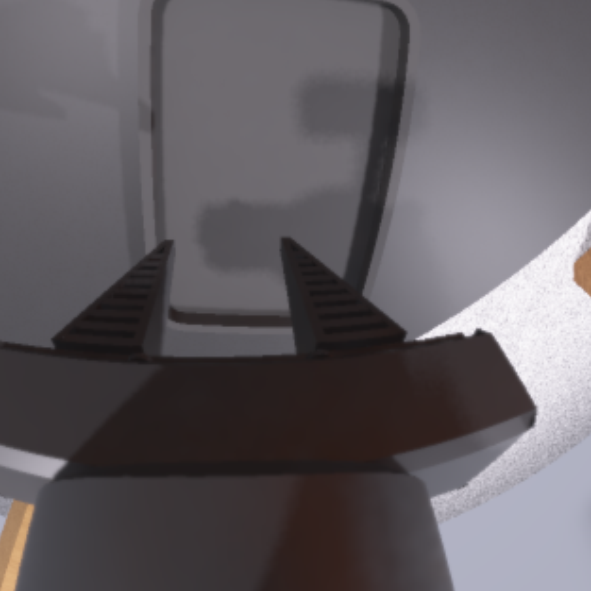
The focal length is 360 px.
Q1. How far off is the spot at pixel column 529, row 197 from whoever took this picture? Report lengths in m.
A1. About 0.207 m.

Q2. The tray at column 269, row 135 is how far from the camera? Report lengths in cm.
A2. About 15.5 cm.

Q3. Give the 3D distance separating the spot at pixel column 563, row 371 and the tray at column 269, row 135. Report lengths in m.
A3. About 2.298 m.

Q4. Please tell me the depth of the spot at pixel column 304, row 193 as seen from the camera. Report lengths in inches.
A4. About 7.0 in.

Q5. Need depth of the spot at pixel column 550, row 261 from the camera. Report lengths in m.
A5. About 1.144 m.

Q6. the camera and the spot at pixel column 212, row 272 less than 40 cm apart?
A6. Yep.

